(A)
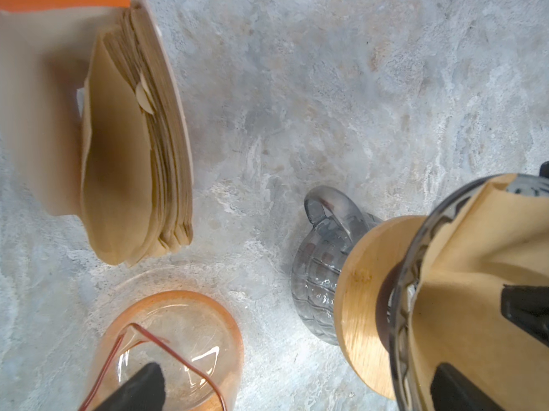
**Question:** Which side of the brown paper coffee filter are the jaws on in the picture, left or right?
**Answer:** right

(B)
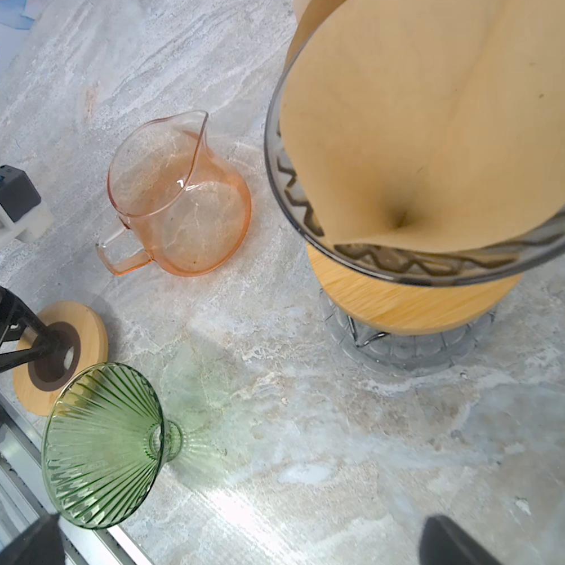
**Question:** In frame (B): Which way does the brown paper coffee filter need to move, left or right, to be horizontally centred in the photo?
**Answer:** left

